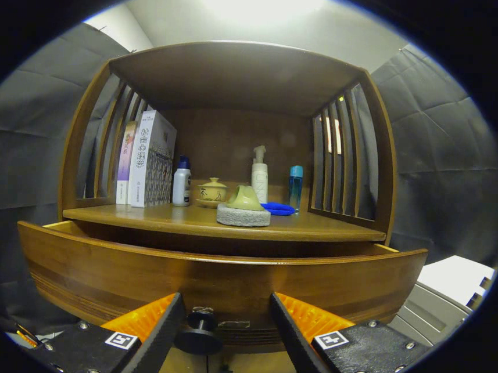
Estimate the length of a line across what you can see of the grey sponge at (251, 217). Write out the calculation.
True span ≈ 7.4 cm
Edges: (216, 212), (270, 221)
Apparent span = √((270 - 216)² + (221 - 212)²) = 55 px
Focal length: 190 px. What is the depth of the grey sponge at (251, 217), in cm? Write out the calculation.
Distance = focal length · true span / apparent span = 190 · 7.4 / 55 = 25.6 cm
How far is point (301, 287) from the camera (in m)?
0.136
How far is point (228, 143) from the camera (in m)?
0.549
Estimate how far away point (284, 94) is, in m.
0.398
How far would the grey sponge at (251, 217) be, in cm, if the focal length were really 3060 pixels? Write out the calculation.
Distance = focal length · true span / apparent span = 3060 · 7.4 / 55 = 411.7 cm
